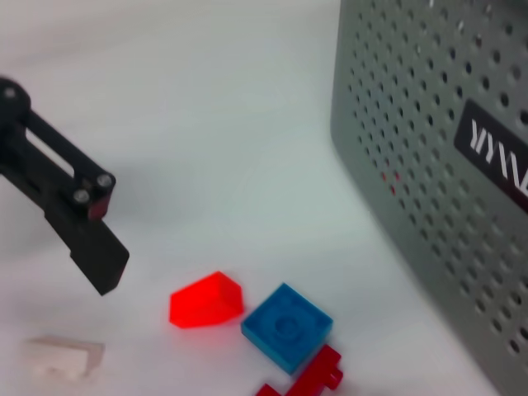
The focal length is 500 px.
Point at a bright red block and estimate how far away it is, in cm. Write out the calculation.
Location: (211, 301)
Edge pixels: (169, 321), (240, 287)
Apparent size = √((240 - 169)² + (321 - 287)²) = 79 px
Actual size ≈ 3.8 cm
Distance = focal length × actual size / apparent size = 500 × 3.8 / 79 = 24.1 cm
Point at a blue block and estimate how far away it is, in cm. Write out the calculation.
Location: (286, 327)
Edge pixels: (262, 303), (313, 350)
Apparent size = √((313 - 262)² + (350 - 303)²) = 69 px
Actual size ≈ 3.4 cm
Distance = focal length × actual size / apparent size = 500 × 3.4 / 69 = 24.6 cm
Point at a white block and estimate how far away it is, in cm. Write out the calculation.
Location: (70, 359)
Edge pixels: (24, 352), (99, 363)
Apparent size = √((99 - 24)² + (363 - 352)²) = 76 px
Actual size ≈ 3.8 cm
Distance = focal length × actual size / apparent size = 500 × 3.8 / 76 = 25.0 cm
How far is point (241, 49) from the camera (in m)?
0.428
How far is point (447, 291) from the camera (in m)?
0.238
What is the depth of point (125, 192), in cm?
31.3
